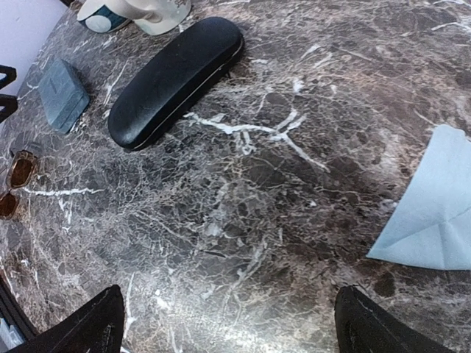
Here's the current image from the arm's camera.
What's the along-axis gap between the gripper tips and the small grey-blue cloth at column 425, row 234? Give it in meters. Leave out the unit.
0.034
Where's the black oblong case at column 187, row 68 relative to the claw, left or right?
left
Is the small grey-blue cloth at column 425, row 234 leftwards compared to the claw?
Nope.
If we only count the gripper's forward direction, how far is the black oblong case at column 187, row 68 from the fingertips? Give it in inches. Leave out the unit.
6.4
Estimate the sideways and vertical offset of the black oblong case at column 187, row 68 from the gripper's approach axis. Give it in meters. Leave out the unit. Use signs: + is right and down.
(-0.037, -0.085)
